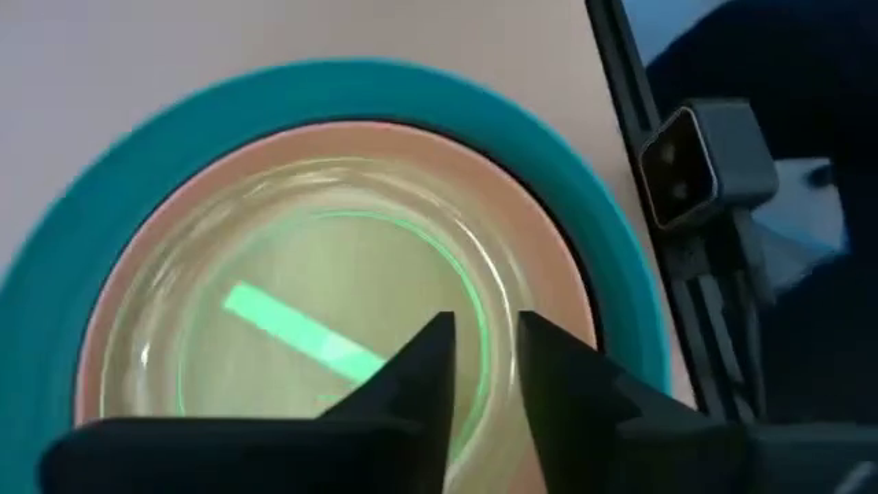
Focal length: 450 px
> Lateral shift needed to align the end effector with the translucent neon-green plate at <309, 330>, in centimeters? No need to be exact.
7 centimeters left
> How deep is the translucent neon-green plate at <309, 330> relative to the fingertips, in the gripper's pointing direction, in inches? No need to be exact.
About 3 inches
